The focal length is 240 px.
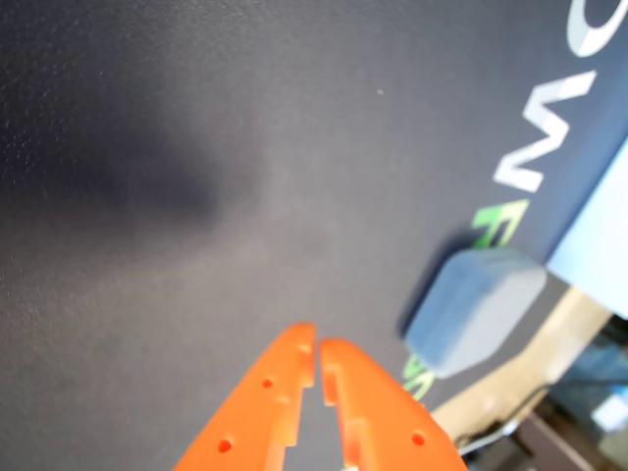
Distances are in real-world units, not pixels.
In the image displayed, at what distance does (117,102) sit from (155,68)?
1.9cm

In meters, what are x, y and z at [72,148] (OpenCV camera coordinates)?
(-0.089, -0.033, 0.090)

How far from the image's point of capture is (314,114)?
12.5 cm

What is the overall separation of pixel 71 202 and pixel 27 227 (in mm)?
19

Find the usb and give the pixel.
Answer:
(475,308)

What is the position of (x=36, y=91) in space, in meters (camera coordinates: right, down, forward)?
(-0.093, -0.049, 0.080)

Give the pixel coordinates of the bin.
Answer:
[600, 256]

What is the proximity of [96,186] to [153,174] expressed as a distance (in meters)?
0.022

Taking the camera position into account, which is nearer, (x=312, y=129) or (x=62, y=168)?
(x=62, y=168)

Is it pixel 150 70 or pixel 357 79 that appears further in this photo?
pixel 357 79

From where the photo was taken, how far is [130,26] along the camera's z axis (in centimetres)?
8.3

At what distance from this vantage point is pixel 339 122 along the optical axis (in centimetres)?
13.2

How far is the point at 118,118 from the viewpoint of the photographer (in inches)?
3.63

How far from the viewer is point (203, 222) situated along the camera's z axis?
123mm

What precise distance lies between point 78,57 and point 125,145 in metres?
0.030

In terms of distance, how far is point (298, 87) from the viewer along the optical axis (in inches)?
4.57

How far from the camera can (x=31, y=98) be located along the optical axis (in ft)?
0.262

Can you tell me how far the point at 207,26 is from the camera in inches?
3.63
